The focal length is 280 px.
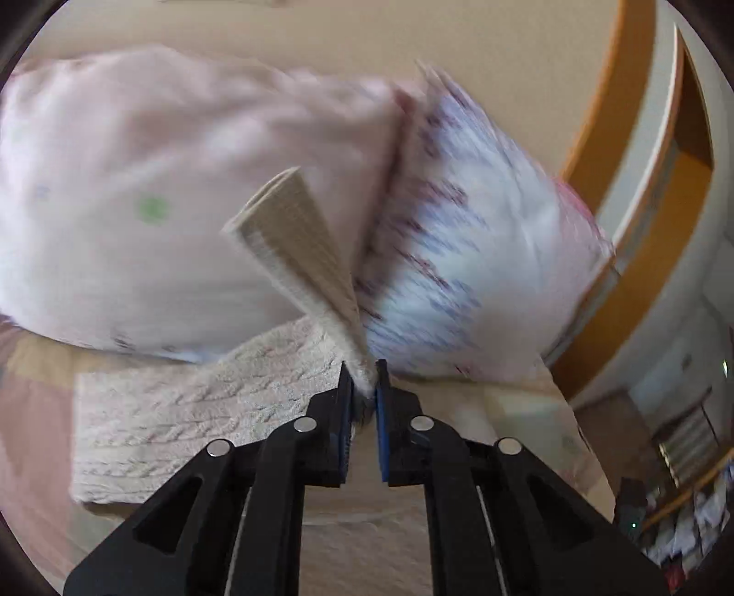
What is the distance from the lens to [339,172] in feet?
0.672

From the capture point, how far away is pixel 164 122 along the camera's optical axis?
0.418ft

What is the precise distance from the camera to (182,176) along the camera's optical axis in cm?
15.3

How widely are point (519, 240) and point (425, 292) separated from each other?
142 millimetres

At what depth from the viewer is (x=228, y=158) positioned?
0.162 m

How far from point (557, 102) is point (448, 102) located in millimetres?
247

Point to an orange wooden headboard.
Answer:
(642,184)

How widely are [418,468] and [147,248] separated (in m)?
0.224

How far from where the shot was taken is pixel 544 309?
368mm

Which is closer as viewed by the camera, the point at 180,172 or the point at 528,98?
the point at 180,172

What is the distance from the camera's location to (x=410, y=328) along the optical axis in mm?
371

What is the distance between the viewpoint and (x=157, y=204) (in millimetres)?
154

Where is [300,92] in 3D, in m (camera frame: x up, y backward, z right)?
(0.158, -0.173, -0.050)

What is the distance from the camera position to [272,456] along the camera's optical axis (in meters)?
0.062

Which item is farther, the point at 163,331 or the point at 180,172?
the point at 163,331

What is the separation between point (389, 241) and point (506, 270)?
157mm

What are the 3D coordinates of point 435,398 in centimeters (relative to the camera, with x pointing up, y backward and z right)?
(-16.0, -41.4, 10.9)

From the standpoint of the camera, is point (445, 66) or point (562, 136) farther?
point (562, 136)
